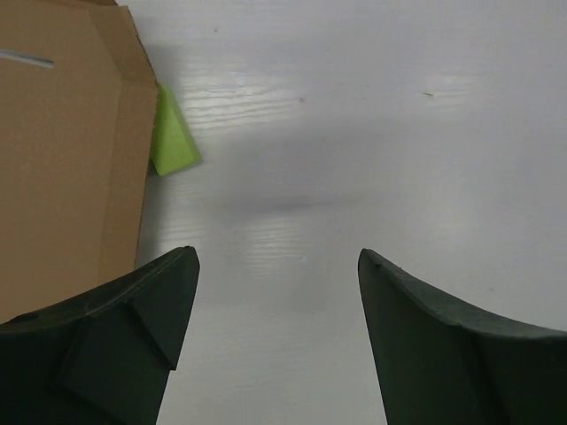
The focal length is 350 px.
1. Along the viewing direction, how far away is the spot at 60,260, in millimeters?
That's 224 mm.
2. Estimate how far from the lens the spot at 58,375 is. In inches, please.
Its depth is about 2.5 in.
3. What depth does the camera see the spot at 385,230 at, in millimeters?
264 mm, roughly.
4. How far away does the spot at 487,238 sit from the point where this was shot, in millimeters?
276 mm from the camera.
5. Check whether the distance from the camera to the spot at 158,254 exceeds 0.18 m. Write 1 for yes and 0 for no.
1
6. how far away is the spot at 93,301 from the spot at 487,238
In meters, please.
Around 0.283 m, point to point.
